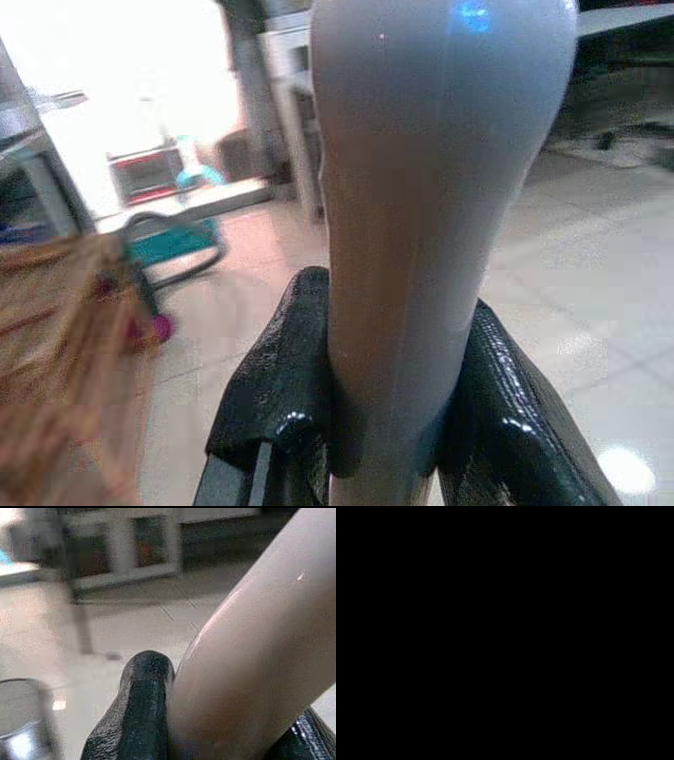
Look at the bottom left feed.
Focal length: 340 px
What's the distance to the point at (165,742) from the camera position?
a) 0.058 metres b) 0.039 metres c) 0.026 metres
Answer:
a
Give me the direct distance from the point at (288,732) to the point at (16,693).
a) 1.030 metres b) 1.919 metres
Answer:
a
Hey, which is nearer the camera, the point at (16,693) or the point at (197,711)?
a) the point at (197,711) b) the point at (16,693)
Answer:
a
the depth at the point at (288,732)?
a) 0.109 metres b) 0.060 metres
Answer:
b
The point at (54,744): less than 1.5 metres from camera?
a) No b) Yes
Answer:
b
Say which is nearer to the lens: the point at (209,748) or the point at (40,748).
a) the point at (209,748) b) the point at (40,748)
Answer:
a
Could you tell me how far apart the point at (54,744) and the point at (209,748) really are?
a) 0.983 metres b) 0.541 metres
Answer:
a
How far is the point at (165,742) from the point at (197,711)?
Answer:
0.008 metres
